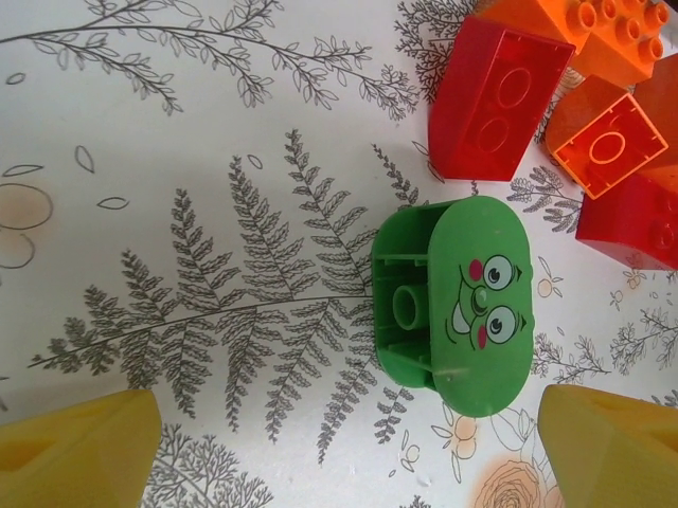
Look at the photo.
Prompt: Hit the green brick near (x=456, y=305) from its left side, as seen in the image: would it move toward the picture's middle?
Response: no

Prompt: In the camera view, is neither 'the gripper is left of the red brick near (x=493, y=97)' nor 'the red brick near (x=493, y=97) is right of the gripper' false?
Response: yes

